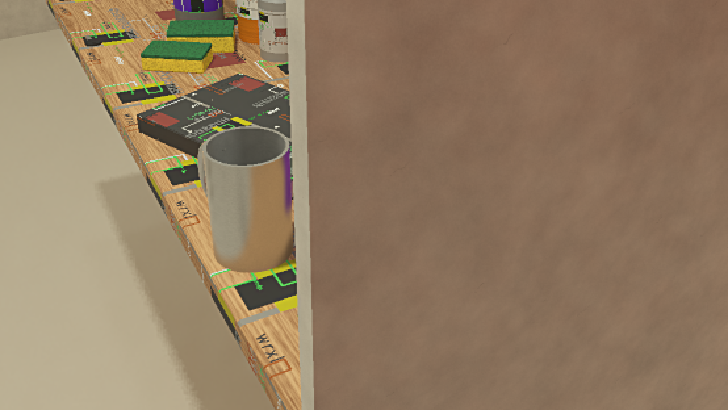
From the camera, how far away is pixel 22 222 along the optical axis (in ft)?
6.805

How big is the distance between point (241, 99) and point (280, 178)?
0.319m

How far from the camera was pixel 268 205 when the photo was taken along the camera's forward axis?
25.70 inches

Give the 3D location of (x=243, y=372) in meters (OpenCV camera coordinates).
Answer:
(-0.254, 0.356, 1.620)

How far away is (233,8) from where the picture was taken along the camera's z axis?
51.12 inches

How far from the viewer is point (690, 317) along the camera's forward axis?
655 mm

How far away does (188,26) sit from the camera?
112.8 cm

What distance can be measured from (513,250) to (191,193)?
1.394 feet

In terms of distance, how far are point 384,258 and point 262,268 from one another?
28.4cm

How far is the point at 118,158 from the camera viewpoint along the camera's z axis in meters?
2.371

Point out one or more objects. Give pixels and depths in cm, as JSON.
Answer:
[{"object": "sponge", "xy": [204, 33], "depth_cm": 110.6}]

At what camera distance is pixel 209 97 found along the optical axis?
93.8 cm

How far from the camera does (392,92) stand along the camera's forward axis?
0.366 metres

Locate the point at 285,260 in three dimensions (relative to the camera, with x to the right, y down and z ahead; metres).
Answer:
(-0.072, 0.052, 0.701)
